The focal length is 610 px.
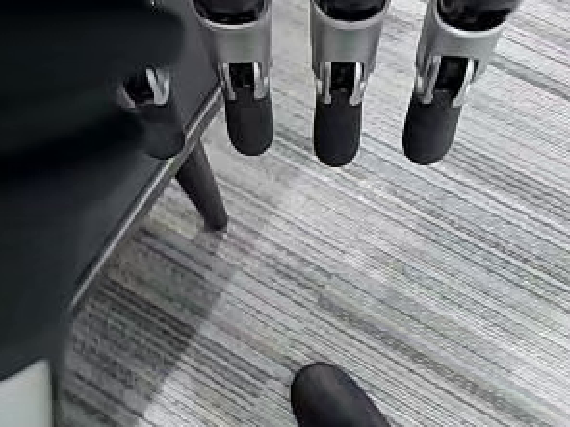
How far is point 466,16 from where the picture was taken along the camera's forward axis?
4.78 inches

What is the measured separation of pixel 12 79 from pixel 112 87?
0.012 meters

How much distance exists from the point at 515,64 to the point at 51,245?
693mm

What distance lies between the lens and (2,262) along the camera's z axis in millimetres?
62

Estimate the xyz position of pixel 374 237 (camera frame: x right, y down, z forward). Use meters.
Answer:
(0.090, 0.025, 0.612)

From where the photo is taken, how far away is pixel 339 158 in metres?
0.194

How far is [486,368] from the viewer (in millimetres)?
551

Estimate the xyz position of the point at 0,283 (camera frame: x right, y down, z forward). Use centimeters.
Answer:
(-2.9, 0.7, 6.3)

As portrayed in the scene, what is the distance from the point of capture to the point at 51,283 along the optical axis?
0.227 ft

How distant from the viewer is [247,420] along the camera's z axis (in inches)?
21.54

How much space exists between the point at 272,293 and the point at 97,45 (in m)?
0.543

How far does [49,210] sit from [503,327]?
56.3cm

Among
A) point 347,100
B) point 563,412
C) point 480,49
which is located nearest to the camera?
point 480,49

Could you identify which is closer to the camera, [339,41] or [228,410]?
[339,41]

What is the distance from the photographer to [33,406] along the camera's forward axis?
7.6 cm

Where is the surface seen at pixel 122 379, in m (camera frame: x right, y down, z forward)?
(-0.157, 0.160, 0.571)

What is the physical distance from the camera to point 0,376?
6.8cm

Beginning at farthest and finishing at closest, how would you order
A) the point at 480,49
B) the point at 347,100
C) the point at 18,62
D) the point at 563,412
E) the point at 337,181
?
the point at 337,181 > the point at 563,412 > the point at 347,100 > the point at 480,49 > the point at 18,62

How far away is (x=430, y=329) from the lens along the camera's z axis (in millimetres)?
569

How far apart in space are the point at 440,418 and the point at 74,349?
35.6 centimetres

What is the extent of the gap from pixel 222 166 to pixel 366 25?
52.3 centimetres

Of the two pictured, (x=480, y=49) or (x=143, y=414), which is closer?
(x=480, y=49)

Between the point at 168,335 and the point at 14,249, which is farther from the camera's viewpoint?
the point at 168,335
